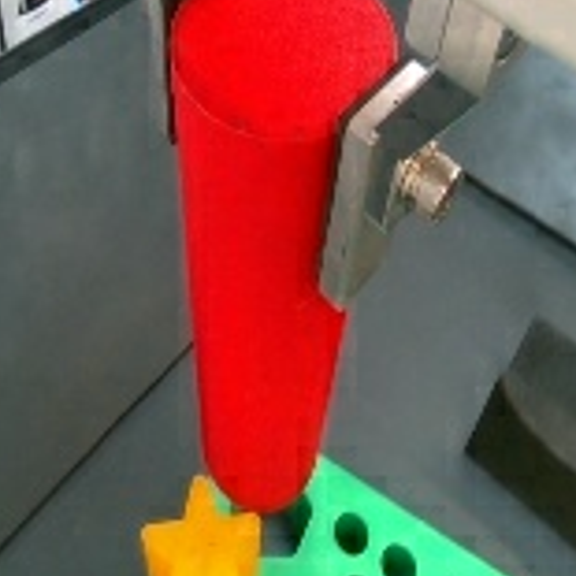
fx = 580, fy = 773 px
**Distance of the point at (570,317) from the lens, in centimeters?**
Approx. 55.4cm.

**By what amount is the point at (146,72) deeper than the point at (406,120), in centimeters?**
Approx. 37.0cm.

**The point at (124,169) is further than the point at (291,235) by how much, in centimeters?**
Approx. 31.5cm.

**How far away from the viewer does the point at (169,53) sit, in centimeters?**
Approx. 14.4cm.

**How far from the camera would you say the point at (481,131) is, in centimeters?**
Approx. 63.3cm.

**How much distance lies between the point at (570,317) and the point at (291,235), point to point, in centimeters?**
Approx. 48.7cm.

